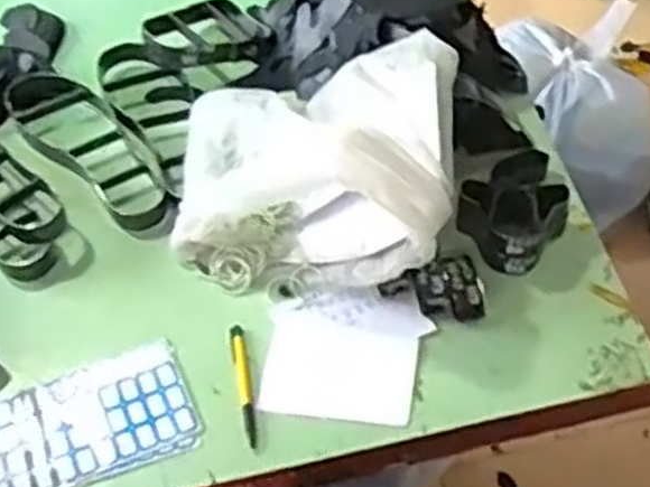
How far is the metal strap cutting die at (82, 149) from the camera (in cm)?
108.3
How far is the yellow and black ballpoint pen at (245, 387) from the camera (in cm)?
90.8
